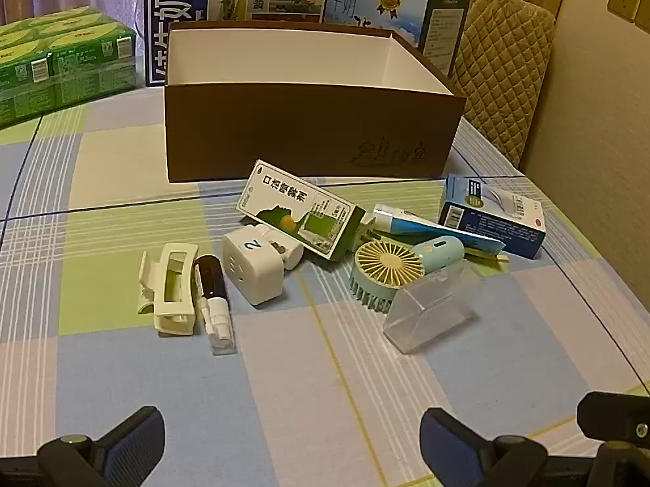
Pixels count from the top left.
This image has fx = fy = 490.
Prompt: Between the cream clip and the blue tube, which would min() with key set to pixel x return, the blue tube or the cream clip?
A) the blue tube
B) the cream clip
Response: B

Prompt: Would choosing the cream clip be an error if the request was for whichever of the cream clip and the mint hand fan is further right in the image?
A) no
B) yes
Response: B

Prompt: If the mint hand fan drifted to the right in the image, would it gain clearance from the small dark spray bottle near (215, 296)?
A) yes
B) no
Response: A

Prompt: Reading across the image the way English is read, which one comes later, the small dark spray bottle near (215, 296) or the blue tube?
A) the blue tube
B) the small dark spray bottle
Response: A

